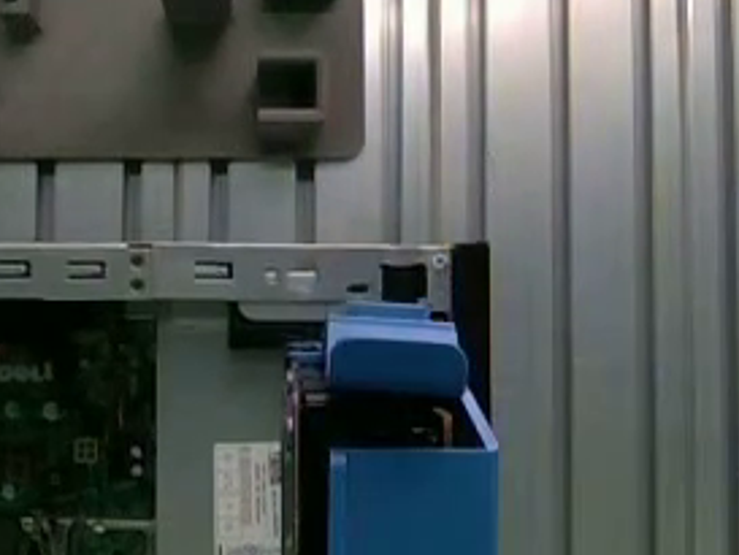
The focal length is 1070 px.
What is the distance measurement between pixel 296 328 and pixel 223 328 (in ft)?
0.08

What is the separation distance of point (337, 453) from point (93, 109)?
0.38 metres

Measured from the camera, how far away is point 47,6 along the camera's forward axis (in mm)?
476

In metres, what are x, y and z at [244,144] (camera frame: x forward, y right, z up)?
(0.484, -0.057, 0.060)

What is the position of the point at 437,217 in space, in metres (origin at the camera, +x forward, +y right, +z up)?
(0.496, 0.030, 0.027)

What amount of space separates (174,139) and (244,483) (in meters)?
0.20

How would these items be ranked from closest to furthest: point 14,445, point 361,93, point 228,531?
point 228,531, point 14,445, point 361,93

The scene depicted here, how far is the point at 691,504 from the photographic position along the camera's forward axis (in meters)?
0.50

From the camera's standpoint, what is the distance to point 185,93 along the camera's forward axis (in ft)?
1.58

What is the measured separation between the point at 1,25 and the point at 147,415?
0.19 m

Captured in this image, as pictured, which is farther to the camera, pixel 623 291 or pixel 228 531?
pixel 623 291

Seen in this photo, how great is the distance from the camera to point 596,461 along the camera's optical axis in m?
0.50

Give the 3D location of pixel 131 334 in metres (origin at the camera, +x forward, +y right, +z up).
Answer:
(0.463, -0.104, -0.025)

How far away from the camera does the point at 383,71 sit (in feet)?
1.63

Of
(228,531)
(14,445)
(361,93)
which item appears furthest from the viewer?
(361,93)

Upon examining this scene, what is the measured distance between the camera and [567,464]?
497mm

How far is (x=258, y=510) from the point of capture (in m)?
0.33

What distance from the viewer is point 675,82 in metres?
0.51

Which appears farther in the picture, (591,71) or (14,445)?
(591,71)

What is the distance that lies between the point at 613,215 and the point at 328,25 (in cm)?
15.8

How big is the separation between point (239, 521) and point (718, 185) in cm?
29.7

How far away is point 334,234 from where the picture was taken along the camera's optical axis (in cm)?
49.0

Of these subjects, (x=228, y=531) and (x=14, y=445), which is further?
(x=14, y=445)
